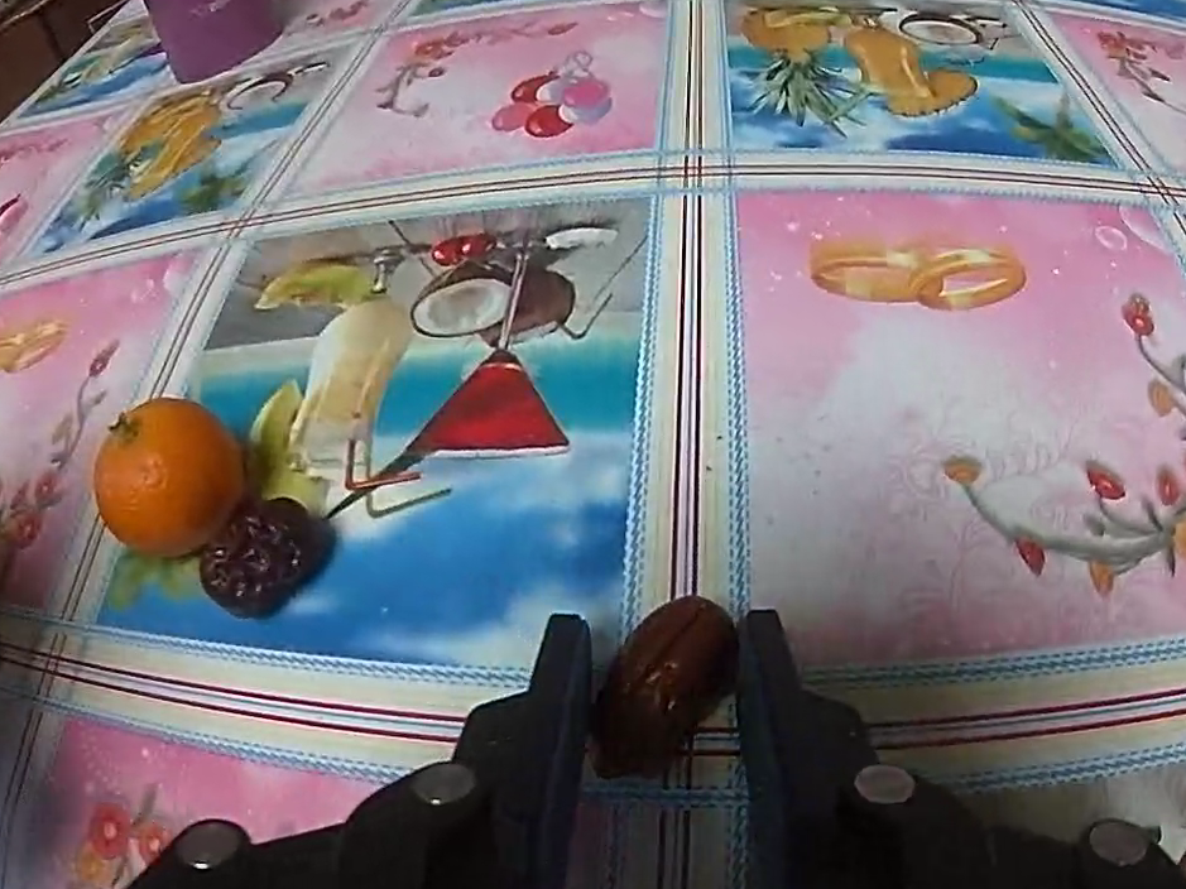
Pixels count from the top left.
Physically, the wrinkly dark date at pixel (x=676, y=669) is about 1.3 inches in length.
